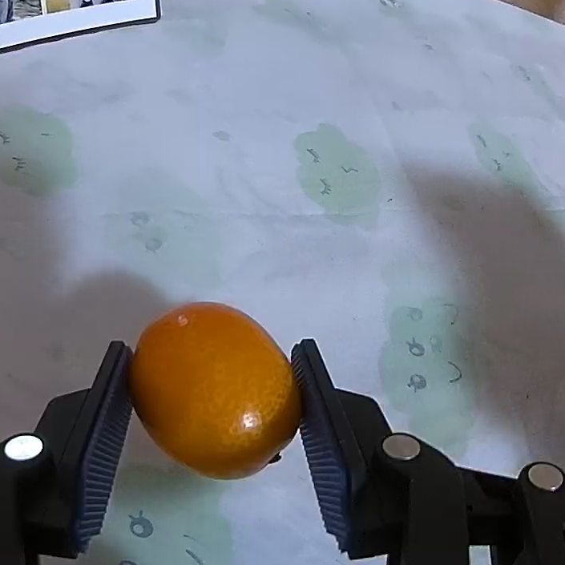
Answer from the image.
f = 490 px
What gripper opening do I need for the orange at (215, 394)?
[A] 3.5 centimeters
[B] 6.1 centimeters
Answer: [A]
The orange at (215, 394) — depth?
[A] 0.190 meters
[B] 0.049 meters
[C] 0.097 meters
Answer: [C]
